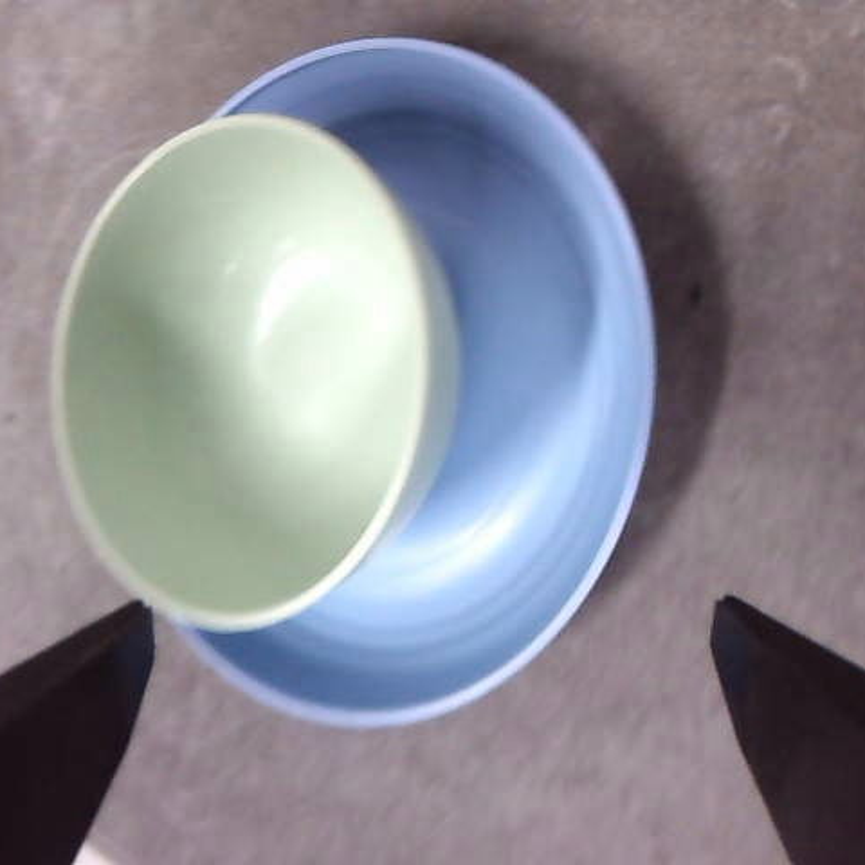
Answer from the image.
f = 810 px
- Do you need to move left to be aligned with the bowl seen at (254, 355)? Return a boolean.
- True
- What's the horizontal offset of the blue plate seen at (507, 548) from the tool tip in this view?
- Right: 22 mm
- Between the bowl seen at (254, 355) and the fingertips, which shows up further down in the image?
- The fingertips
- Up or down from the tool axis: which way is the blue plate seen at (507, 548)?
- Down
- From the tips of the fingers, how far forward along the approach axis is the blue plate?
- Roughly 107 mm
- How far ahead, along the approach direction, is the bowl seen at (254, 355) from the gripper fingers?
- Roughly 173 mm
